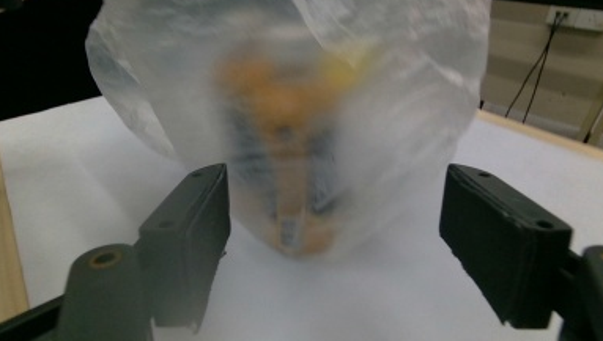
Query: How far into the scene is pixel (225, 288), counting from the camera in cm?
Result: 25.6
Query: Give me the depth of pixel (388, 230). Report lengths in cm.
Result: 29.8
Query: At what distance from the camera does pixel (551, 275) appear in cm?
Result: 6.8
Query: What depth would a depth sensor at the camera report for pixel (419, 255) in cm?
Result: 27.4
Query: pixel (85, 137) or pixel (534, 220) nearer to camera
Result: pixel (534, 220)
Query: How far does the camera sit from pixel (471, 131) in cm?
Result: 43.0
